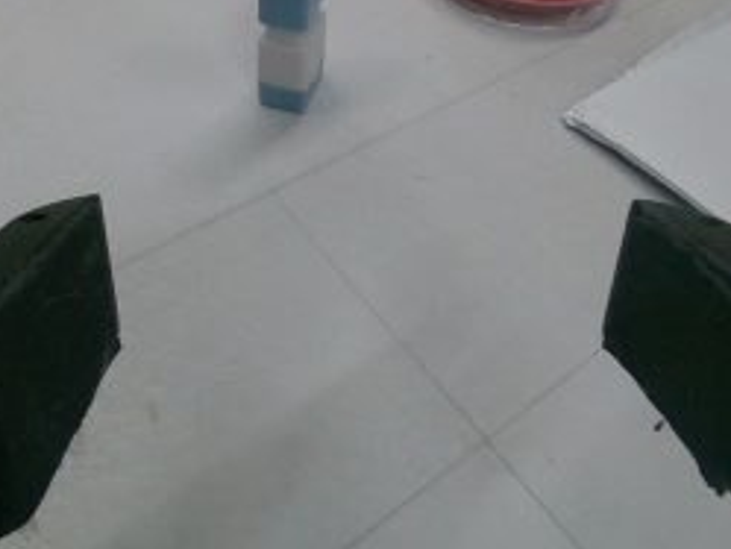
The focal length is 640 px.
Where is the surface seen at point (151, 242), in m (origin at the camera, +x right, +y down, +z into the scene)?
(-0.058, -0.009, 0.170)

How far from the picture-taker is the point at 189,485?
135 millimetres

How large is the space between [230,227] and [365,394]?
0.06 m

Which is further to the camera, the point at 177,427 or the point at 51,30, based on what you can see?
the point at 51,30

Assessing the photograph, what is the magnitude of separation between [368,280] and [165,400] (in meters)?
0.06

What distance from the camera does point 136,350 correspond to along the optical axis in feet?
0.50

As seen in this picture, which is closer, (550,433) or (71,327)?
(71,327)

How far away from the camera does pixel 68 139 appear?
0.612 feet

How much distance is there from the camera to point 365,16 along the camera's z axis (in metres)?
0.24

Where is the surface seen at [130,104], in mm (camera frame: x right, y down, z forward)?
(-74, -54, 198)

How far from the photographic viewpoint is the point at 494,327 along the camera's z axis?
170mm

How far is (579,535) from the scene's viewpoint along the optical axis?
0.14m

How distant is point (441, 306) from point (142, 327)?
0.254 feet

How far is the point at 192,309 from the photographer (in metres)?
0.16

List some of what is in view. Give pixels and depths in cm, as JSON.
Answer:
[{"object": "block", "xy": [292, 22], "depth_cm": 18.0}]

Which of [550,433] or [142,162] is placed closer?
[550,433]

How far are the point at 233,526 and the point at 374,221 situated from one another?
0.300ft

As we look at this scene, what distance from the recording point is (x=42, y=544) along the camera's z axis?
0.408 ft
